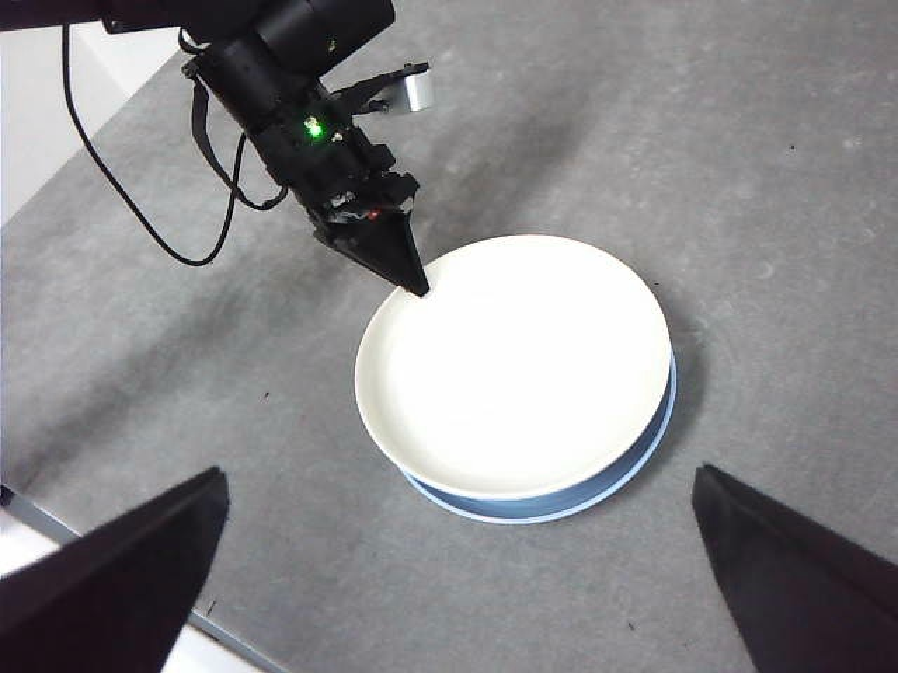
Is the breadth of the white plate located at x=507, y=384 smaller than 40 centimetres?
yes

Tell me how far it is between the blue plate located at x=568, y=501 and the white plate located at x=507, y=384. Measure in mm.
roughly 88 millimetres

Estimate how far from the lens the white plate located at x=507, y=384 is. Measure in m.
roughly 0.42 metres

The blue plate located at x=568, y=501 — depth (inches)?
roughly 15 inches

